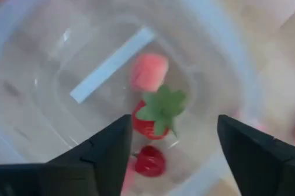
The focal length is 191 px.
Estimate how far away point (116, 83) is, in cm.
16.3
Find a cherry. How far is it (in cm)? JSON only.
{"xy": [149, 160], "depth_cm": 16.0}
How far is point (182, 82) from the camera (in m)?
0.169
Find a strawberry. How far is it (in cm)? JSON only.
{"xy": [154, 119], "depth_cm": 14.9}
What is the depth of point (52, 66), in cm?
16.4
